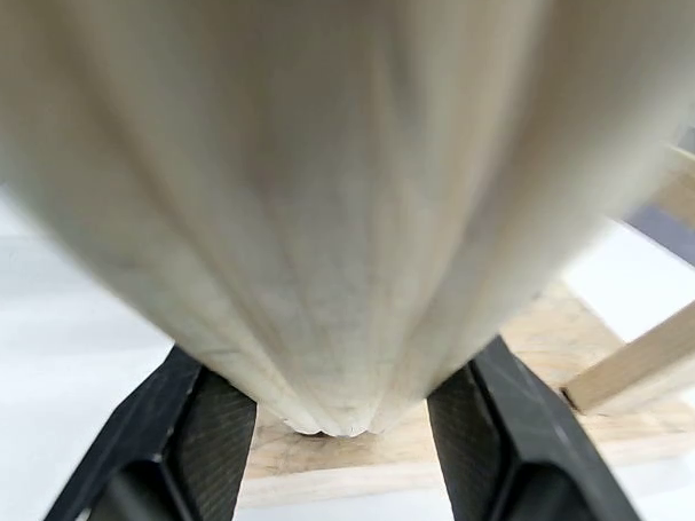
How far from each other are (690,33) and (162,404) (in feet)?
0.276

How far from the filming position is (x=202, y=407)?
6.0cm

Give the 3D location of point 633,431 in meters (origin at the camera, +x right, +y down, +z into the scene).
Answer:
(0.125, 0.074, 0.148)

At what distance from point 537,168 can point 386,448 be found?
0.112 meters

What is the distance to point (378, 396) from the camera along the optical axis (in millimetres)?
73

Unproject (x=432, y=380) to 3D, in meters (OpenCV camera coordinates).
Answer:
(0.017, 0.025, 0.070)

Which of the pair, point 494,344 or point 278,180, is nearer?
point 278,180

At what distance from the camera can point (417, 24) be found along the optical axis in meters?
0.033

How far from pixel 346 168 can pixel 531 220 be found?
0.027m

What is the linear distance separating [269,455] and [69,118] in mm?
112

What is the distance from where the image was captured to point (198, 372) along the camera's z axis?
63 millimetres

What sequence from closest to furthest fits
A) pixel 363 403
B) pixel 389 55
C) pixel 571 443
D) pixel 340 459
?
pixel 389 55
pixel 571 443
pixel 363 403
pixel 340 459

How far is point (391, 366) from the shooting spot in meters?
0.065

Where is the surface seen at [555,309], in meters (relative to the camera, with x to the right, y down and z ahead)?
(0.118, 0.028, 0.197)

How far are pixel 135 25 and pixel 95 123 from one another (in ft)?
0.038

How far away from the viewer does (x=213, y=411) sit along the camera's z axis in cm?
6.3

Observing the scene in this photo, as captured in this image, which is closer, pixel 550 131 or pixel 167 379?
pixel 550 131

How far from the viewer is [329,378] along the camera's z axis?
6.7 centimetres

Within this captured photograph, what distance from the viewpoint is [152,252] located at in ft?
0.162

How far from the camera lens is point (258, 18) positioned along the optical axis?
33 mm

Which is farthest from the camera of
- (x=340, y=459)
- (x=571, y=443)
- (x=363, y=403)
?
(x=340, y=459)

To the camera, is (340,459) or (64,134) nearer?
(64,134)
